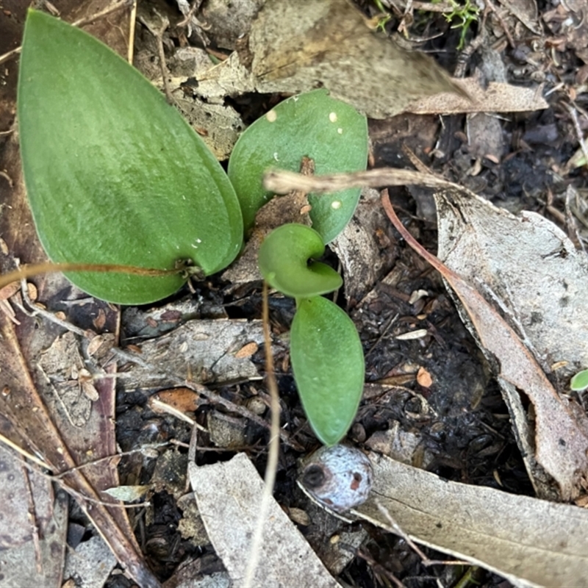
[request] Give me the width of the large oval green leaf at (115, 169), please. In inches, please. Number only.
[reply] 0.8
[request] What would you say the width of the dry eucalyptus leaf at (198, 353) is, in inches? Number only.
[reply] 0.3
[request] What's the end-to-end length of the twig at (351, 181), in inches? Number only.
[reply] 0.7
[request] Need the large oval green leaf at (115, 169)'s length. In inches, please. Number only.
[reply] 1.3
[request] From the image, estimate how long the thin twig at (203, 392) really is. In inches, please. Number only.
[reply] 1.0
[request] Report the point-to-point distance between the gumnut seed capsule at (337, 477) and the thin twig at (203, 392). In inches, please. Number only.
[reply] 0.7
